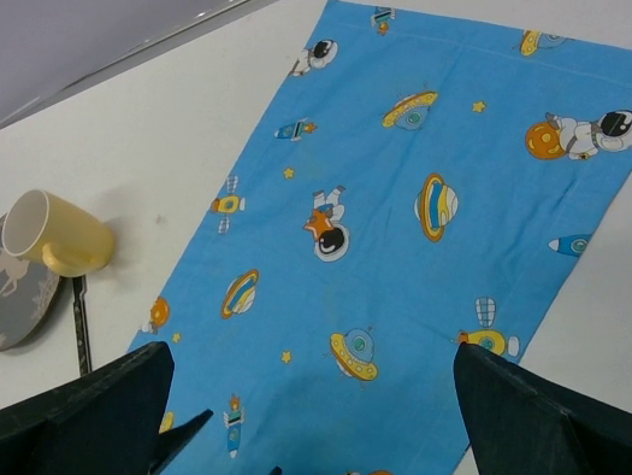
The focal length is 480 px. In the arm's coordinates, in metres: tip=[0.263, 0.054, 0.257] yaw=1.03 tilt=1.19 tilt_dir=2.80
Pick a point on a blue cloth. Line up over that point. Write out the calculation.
Blue cloth: at (427, 176)
Where the gripper would land: (459, 395)
Gap right in the image ~ -0.011 m
Gap up in the image ~ 0.193 m
Image right, in the arm's axes = (cos(yaw), sin(yaw)) = (cos(1.03), sin(1.03)) = (0.515, 0.857)
Image up, in the arm's axes = (-sin(yaw), cos(yaw)) = (-0.857, 0.515)
Move = gap right * image right + gap up * image up = -0.011 * (0.515, 0.857) + 0.193 * (-0.857, 0.515) = (-0.171, 0.090) m
New position = tip + move = (0.263, 0.054) + (-0.171, 0.090) = (0.092, 0.144) m
Length of the move = sqrt((-0.171)**2 + 0.090**2) = 0.193 m
Already lined up (within 0.02 m)? 0.193 >= 0.02, so no
